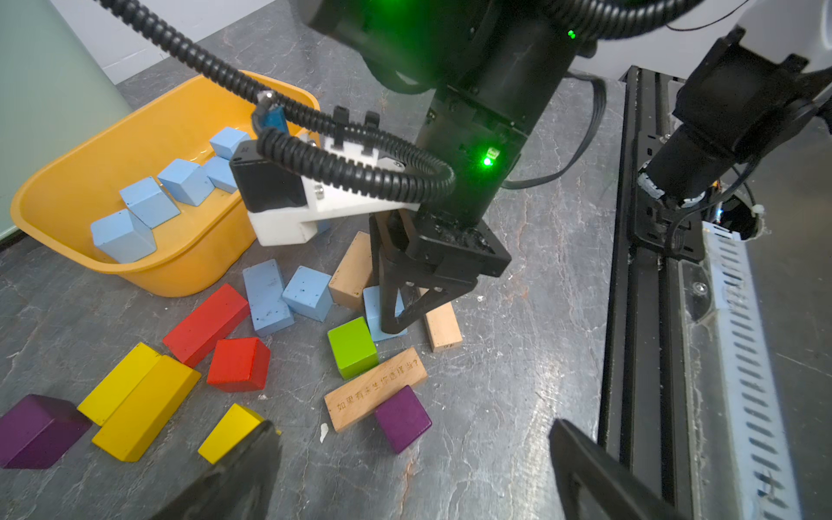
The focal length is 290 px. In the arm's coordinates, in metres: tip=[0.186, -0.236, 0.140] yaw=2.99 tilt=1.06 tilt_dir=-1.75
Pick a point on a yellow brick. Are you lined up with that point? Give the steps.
Yellow brick: at (137, 421)
Where the gripper would land, going straight down: (404, 447)
Error right in the picture: about -0.183 m
Error up in the picture: about 0.014 m
Picture right, in the arm's axes = (cos(yaw), sin(yaw)) = (cos(2.99), sin(2.99)) = (-0.989, 0.151)
Picture up, in the arm's axes = (-sin(yaw), cos(yaw)) = (-0.151, -0.989)
Move = error right * picture right + error up * picture up = -0.183 * (-0.989, 0.151) + 0.014 * (-0.151, -0.989) = (0.179, -0.041) m
Target = tip + move = (0.186, -0.236) + (0.179, -0.041) = (0.365, -0.277) m
Length of the move = sqrt(0.179^2 + (-0.041)^2) = 0.184 m
Lined up (within 0.02 m)? 0.184 >= 0.02, so no
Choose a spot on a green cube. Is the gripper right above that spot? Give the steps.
Green cube: at (353, 347)
Where the gripper would land, going straight down: (404, 447)
Error right in the picture: about -0.039 m
Error up in the picture: about 0.060 m
Picture right, in the arm's axes = (cos(yaw), sin(yaw)) = (cos(2.99), sin(2.99)) = (-0.989, 0.151)
Picture up, in the arm's axes = (-sin(yaw), cos(yaw)) = (-0.151, -0.989)
Move = error right * picture right + error up * picture up = -0.039 * (-0.989, 0.151) + 0.060 * (-0.151, -0.989) = (0.030, -0.065) m
Target = tip + move = (0.186, -0.236) + (0.030, -0.065) = (0.216, -0.301) m
Length of the move = sqrt(0.030^2 + (-0.065)^2) = 0.072 m
Lined up (within 0.02 m)? 0.072 >= 0.02, so no
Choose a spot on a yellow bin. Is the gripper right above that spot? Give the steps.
Yellow bin: at (88, 170)
Where the gripper would land, going straight down: (404, 447)
Error right in the picture: about -0.295 m
Error up in the picture: about 0.202 m
Picture right, in the arm's axes = (cos(yaw), sin(yaw)) = (cos(2.99), sin(2.99)) = (-0.989, 0.151)
Picture up, in the arm's axes = (-sin(yaw), cos(yaw)) = (-0.151, -0.989)
Move = error right * picture right + error up * picture up = -0.295 * (-0.989, 0.151) + 0.202 * (-0.151, -0.989) = (0.261, -0.244) m
Target = tip + move = (0.186, -0.236) + (0.261, -0.244) = (0.447, -0.480) m
Length of the move = sqrt(0.261^2 + (-0.244)^2) = 0.357 m
Lined up (within 0.02 m)? 0.357 >= 0.02, so no
